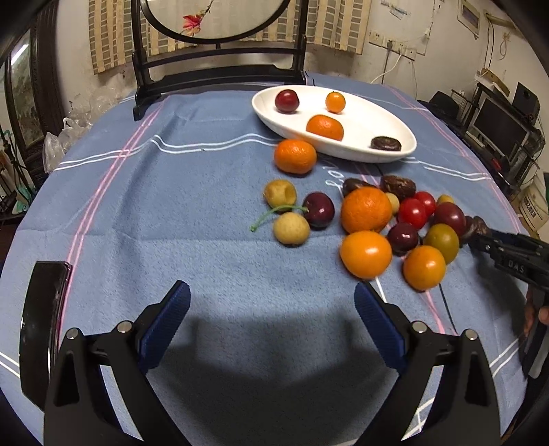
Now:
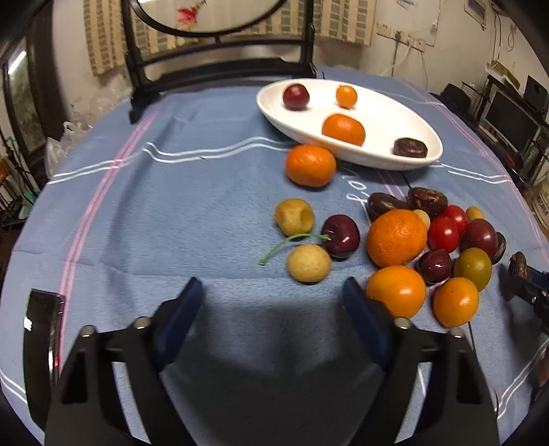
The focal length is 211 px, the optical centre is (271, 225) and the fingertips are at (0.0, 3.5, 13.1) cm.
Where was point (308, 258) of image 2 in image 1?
[289, 220]
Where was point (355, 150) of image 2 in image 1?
[334, 143]
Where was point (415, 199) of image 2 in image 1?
[386, 184]
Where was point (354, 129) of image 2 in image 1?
[333, 127]
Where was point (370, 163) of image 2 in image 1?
[348, 156]
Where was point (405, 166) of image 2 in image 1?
[379, 159]
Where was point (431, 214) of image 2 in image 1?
[400, 196]
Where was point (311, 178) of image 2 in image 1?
[294, 165]
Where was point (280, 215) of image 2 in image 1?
[268, 191]
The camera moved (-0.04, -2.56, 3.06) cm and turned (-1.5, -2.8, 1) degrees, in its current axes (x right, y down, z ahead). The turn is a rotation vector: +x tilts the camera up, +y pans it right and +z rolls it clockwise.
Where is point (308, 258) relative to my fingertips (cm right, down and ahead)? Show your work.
Same point in image 1: (289, 220)
Lens distortion: small
With the camera's turn undone = (289, 220) rotated by (1.5, 2.8, -1) degrees = (299, 214)
Parallax in y = 214 - 258 = -44 px
Pixels from centre = 214 - 225 = -11 px
Depth = (focal length * move down - pixels from centre * move ahead) / parallax = (211 * (-2.56) - (-11) * 3.06) / (-44) = (-540.16 - (-33.66)) / (-44) = -506.5 / (-44) = 11.5 cm
Right of the camera = (x - centre x) * depth / focal length = (308 - 271) * 11.5 / 211 = 2.0 cm
Down from the camera = (y - centre y) * depth / focal length = (258 - 225) * 11.5 / 211 = 1.8 cm
Offset = (right, down, depth) - fingertips = (2.0, 1.8, 11.5) - (0.0, 3.5, 13.1) = (2.0, -1.7, -1.6) cm
Between the fingers? no
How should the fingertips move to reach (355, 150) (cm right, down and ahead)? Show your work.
Same point in image 1: (334, 143)
Lens distortion: large, but it mostly cancels out here
With the camera's turn undone = (334, 143) rotated by (1.5, 2.8, -1) degrees = (345, 134)
Parallax in y = 134 - 150 = -16 px
Pixels from centre = 134 - 225 = -91 px
Depth = (focal length * move down - pixels from centre * move ahead) / parallax = (211 * (-2.56) - (-91) * 3.06) / (-16) = (-540.16 - (-278.46)) / (-16) = -261.7 / (-16) = 16.4 cm
Right of the camera: about 7.3 cm
Down from the camera: about -6.6 cm
Offset = (right, down, depth) - fingertips = (7.3, -6.6, 16.4) - (0.0, 3.5, 13.1) = (7.3, -10.1, 3.3) cm
Between the fingers? no
